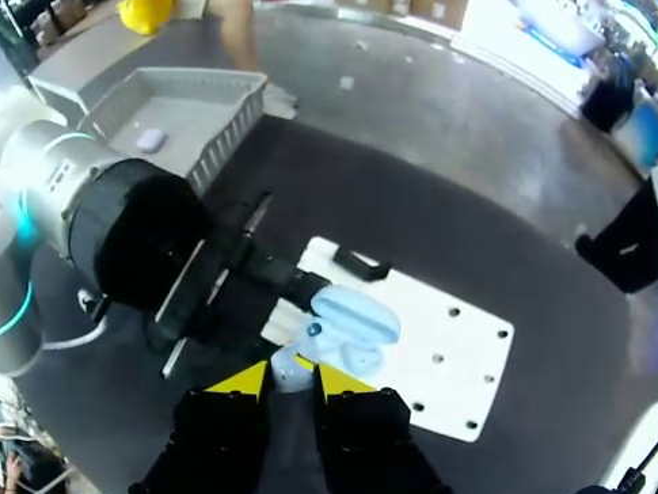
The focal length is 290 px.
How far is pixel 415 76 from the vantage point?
1.681m

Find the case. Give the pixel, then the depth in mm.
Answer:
[356, 327], 142 mm

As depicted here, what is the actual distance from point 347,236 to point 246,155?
200mm

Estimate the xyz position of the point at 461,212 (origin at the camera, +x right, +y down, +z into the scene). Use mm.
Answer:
(192, -51, 383)

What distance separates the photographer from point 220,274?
0.515 feet

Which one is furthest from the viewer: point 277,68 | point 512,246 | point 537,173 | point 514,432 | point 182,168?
point 277,68

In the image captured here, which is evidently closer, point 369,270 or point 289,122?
point 369,270

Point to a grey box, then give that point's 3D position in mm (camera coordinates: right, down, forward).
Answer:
[179,114], at (-275, -256, 450)

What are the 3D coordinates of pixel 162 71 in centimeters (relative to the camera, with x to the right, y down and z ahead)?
(-31.2, -35.0, 41.1)

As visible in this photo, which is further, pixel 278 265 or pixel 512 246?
pixel 512 246

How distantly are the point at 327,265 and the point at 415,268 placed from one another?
110mm

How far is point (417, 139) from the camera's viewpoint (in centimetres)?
141.7

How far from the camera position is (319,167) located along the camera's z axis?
1.318 ft

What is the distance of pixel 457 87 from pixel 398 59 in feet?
1.591

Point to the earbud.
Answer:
[291,371]

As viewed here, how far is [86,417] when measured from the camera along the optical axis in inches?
9.29

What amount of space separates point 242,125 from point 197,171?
0.360 ft

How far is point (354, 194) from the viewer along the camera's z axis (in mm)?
385

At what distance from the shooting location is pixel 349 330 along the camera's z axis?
143 millimetres

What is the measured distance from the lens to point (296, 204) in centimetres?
37.5
